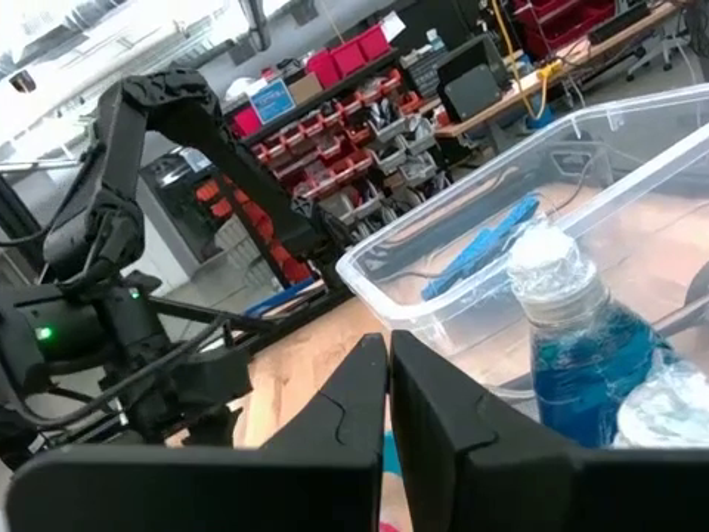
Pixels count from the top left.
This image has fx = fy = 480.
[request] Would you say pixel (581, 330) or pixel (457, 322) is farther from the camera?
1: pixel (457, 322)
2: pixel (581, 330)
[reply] 1
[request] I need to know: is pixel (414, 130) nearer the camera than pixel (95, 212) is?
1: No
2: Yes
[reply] 1
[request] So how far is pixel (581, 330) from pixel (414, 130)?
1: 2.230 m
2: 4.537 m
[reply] 1
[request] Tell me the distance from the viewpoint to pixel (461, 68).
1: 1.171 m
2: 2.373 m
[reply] 2
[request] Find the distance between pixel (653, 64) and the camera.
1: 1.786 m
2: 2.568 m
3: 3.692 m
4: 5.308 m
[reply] 3
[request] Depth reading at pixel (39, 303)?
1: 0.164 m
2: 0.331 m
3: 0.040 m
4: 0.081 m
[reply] 2
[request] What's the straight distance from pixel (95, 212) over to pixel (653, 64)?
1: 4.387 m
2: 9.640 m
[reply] 1
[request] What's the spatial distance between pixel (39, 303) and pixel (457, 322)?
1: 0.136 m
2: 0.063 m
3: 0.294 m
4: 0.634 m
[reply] 3
